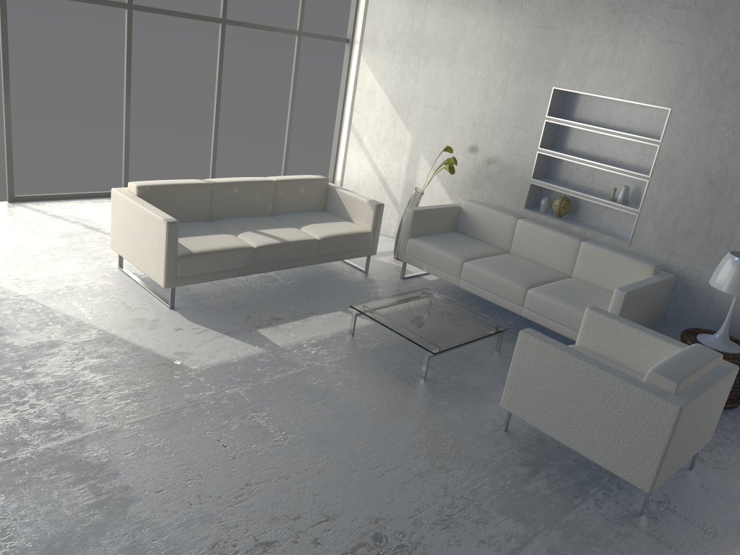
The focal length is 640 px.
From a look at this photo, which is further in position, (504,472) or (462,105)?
(462,105)

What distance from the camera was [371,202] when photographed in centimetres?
514

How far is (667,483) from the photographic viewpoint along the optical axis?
10.3 feet

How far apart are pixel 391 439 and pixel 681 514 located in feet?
4.47

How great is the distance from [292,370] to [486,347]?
1.40 meters

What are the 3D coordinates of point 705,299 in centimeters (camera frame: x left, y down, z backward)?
(-230, 15, -440)

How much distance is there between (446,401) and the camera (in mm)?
3554

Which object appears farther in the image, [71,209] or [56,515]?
[71,209]

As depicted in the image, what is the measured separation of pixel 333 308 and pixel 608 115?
2.59 meters

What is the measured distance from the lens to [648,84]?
14.7 feet

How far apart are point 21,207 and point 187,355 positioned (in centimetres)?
294

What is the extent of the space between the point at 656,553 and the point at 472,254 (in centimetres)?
269

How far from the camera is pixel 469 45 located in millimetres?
5480

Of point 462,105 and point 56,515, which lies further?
point 462,105

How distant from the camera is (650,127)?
15.5 ft

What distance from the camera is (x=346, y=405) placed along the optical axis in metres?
3.35

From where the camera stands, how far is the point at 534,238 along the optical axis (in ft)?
16.4

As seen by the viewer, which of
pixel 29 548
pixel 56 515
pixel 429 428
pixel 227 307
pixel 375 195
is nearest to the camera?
pixel 29 548

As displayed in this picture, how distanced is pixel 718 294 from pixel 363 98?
3751mm

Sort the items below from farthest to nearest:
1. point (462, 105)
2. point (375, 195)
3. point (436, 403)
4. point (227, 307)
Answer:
point (375, 195), point (462, 105), point (227, 307), point (436, 403)

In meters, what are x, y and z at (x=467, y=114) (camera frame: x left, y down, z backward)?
(-0.85, -1.42, -5.60)

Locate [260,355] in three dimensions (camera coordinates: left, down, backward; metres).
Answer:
(0.63, 0.45, -3.71)

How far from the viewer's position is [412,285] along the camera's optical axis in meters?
5.19
